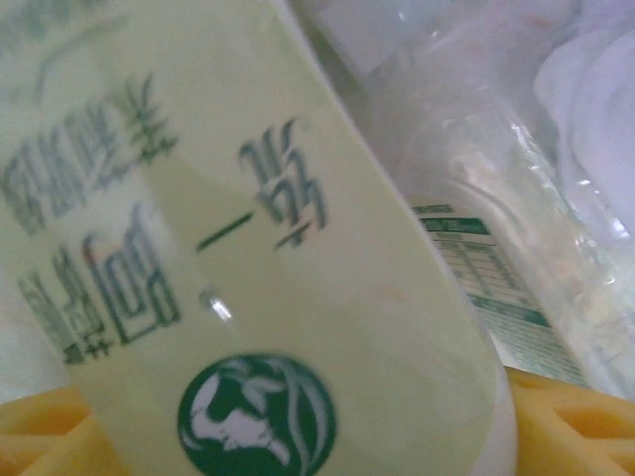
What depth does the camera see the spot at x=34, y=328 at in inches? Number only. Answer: 3
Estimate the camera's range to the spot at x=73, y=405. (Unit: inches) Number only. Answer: 3
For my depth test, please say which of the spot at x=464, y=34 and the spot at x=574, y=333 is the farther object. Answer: spot at x=574, y=333
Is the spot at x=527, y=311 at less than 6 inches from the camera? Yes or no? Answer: Yes
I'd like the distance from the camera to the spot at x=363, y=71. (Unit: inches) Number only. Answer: 4
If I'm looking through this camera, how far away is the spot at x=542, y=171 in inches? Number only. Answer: 5
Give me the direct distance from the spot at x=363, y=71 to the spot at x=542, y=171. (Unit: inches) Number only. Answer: 3
